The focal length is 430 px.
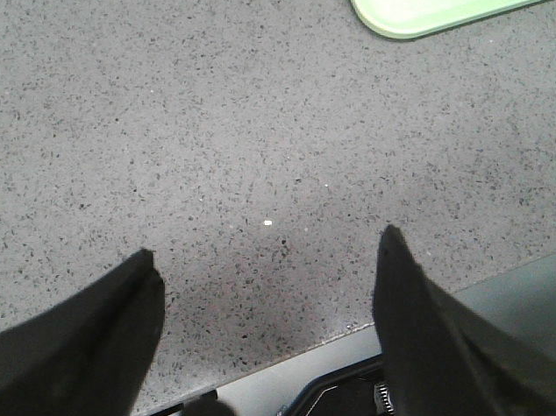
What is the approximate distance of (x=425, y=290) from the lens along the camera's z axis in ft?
0.300

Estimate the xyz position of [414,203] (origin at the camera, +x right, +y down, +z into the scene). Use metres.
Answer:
(0.086, -0.003, 0.272)

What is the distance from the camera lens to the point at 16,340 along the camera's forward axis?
0.072m

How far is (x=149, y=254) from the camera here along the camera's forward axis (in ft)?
0.347

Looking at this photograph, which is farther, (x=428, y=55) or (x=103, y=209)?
(x=428, y=55)

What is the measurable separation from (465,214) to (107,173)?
0.227 m

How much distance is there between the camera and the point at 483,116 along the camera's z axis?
289 millimetres

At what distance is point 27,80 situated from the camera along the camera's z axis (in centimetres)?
29.2

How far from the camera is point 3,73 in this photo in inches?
11.56

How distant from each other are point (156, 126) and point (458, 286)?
21.4 centimetres

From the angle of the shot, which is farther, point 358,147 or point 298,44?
point 298,44

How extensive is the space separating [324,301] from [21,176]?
20.4cm

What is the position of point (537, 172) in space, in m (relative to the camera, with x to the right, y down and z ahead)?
(0.167, -0.023, 0.278)

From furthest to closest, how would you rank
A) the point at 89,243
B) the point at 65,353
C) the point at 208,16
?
the point at 208,16, the point at 89,243, the point at 65,353

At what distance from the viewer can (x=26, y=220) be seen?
266 millimetres

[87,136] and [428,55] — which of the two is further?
[428,55]

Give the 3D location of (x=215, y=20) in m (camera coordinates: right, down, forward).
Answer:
(-0.046, -0.136, 0.308)

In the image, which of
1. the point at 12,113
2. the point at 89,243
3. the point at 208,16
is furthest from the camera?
the point at 208,16

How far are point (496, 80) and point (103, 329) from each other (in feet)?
0.998

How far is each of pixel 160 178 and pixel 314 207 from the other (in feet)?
0.329

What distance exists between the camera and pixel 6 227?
10.42 inches

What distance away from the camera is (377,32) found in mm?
306

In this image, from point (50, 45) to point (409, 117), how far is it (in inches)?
10.03
